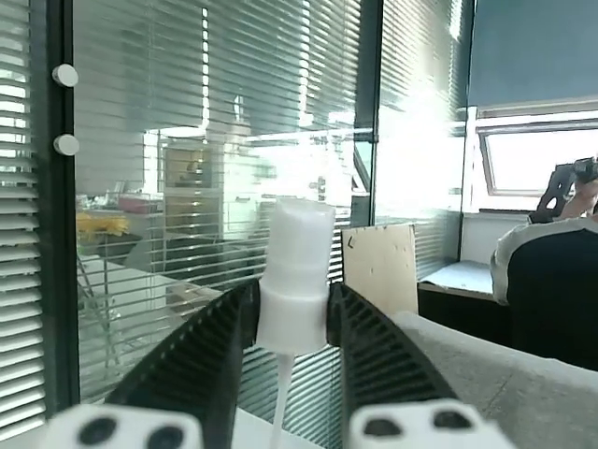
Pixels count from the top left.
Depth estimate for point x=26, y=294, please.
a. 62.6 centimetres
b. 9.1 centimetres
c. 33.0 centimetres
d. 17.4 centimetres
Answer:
a
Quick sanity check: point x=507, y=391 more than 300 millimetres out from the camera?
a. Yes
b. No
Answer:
a
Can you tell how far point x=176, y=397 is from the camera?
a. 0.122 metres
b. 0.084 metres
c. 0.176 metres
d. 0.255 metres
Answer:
b
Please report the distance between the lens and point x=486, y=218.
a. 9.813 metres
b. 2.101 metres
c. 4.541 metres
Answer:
b
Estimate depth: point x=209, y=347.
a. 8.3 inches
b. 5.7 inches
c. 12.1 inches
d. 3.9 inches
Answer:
d
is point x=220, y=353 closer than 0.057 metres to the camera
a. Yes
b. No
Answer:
b
